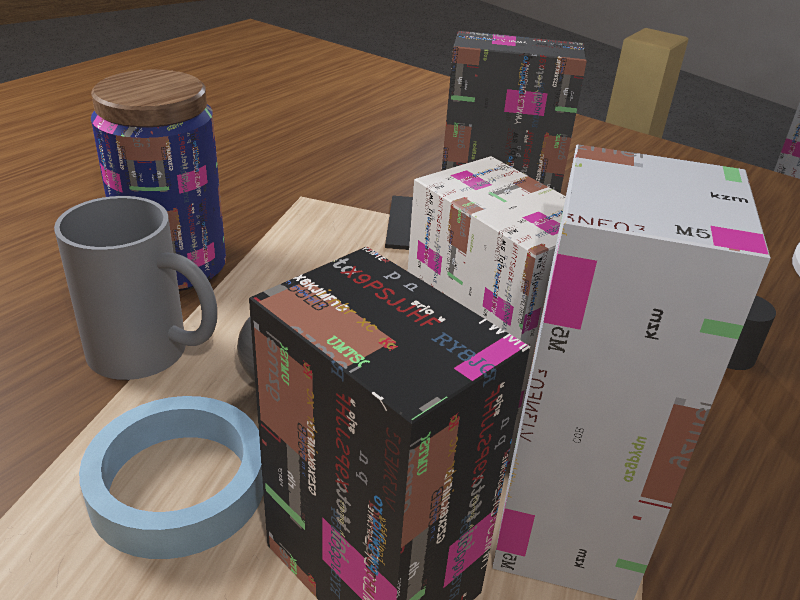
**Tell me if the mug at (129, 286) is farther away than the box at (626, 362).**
Yes.

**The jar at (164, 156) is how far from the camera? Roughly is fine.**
52 cm.

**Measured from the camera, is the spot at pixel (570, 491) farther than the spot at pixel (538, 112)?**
No.

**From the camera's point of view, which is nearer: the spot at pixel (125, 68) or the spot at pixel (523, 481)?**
The spot at pixel (523, 481).

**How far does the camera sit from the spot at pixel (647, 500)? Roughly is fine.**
34 cm.

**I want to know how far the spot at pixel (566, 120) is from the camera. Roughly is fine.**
53 cm.

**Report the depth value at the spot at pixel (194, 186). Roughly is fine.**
54 cm.

